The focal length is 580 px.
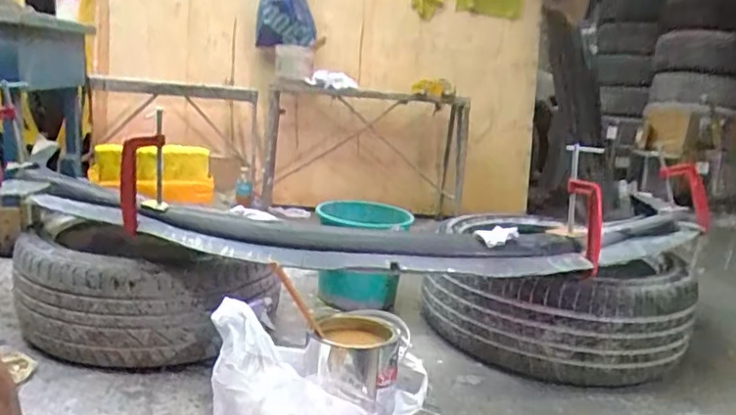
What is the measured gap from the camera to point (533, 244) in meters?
1.186

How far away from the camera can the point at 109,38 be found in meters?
2.330

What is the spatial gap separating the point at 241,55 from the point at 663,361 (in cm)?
171.9

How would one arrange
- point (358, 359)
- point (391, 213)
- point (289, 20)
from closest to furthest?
point (358, 359) → point (391, 213) → point (289, 20)

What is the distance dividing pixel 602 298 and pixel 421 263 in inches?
16.25

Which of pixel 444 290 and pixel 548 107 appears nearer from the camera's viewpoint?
pixel 444 290

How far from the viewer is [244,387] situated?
0.896 meters

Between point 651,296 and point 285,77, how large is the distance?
151.9 cm

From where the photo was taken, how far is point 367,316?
1.068 m

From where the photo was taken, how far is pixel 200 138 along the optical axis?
2.405 meters

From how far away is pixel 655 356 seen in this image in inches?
51.43

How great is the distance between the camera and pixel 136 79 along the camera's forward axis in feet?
7.825

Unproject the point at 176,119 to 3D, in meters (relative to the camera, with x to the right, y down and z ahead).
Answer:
(-0.780, -0.357, 2.378)

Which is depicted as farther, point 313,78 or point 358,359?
point 313,78

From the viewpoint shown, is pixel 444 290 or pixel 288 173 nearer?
pixel 444 290

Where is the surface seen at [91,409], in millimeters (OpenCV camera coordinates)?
(-496, 362, 1045)

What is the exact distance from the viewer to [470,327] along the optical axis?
4.389ft

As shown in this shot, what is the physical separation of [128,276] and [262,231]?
0.273m

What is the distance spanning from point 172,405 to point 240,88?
57.01 inches

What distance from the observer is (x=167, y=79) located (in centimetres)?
240.3

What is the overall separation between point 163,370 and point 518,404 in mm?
736

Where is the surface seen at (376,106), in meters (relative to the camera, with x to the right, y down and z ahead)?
(0.032, -0.386, 2.221)

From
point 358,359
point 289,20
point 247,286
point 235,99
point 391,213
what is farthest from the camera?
point 235,99
